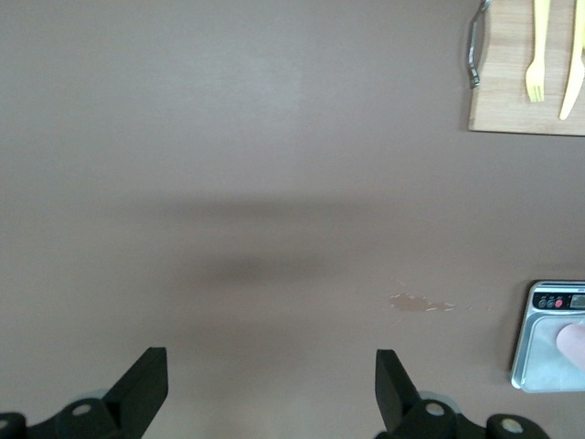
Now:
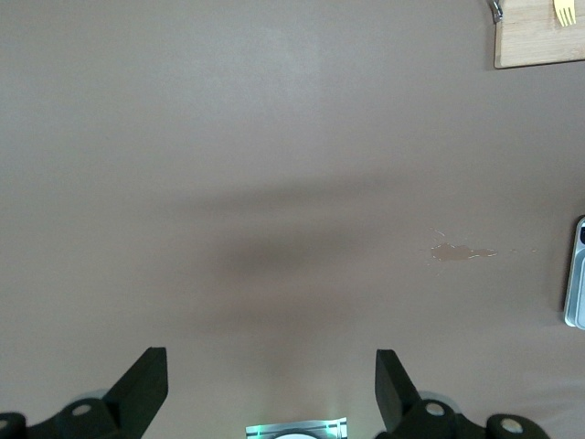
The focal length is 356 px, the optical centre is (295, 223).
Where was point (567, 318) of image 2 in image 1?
[513, 379]
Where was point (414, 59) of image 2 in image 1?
[393, 110]
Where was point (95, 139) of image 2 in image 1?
[52, 142]
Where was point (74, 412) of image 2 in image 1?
on the gripper
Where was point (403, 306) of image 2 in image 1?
[356, 353]
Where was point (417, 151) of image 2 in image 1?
[386, 199]
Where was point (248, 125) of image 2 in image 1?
[219, 151]
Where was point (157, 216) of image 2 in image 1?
[109, 231]
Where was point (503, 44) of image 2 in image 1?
[477, 109]
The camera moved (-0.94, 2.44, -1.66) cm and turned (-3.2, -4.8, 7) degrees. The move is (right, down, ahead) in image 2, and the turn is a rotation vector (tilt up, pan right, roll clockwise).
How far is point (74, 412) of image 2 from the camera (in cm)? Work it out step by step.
In image 1: it moves with the camera, so can't triangulate
Depth ≈ 10.2 cm
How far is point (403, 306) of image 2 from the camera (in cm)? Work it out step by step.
In image 1: (356, 353)
Lens distortion: small
Without the rotation = (356, 353) rotated by (3.2, 4.8, -7) degrees = (400, 323)
Shift in y = 323 - 306 = 17 px
Pixels from centre = 323 - 223 = 100 px
Depth = (focal length · move down - pixels from centre · move ahead) / shift = (356 · 2.44 - 100 · (-1.66)) / 17 = (868.64 - (-166)) / 17 = 1034.64 / 17 = 60.9 cm
